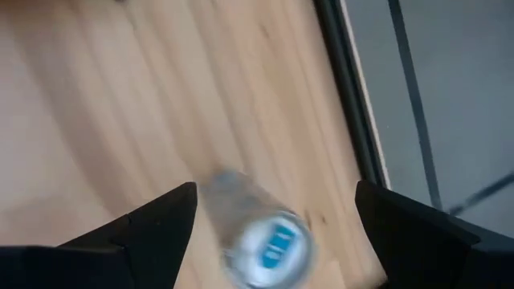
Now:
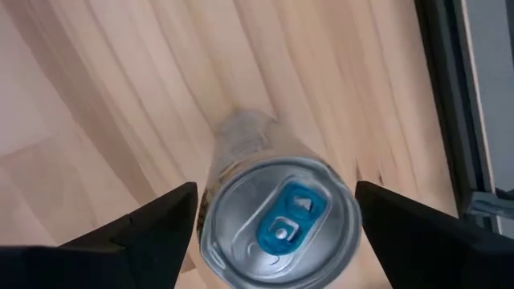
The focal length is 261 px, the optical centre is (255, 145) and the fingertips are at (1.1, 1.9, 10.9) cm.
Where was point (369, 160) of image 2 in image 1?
[315, 203]
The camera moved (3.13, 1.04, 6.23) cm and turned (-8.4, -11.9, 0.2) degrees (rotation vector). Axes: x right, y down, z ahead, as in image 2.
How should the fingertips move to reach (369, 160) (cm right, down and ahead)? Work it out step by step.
In image 1: (315, 203)
Lens distortion: small
Without the rotation = (315, 203) rotated by (8.4, 11.9, -0.2) degrees = (374, 166)
Shift in y = 166 - 160 = 6 px, too small to triangulate
Depth: about 23.1 cm
Right of the camera = (x - centre x) * depth / focal length = (369 - 255) * 23.1 / 261 = 10.1 cm
Down from the camera = (y - centre y) * depth / focal length = (160 - 145) * 23.1 / 261 = 1.3 cm
From the fingertips = (right, down, depth) - fingertips = (10.1, 1.3, 23.1) - (1.1, 1.9, 10.9) = (9.0, -0.6, 12.2) cm
Would closing now pinch that exact spot? no
